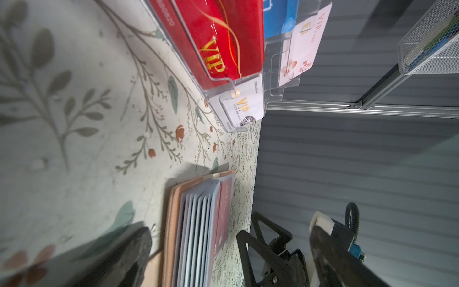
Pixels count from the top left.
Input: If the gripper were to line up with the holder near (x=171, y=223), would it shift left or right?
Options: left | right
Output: left
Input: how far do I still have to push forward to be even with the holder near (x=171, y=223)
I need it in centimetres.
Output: 1.2 centimetres
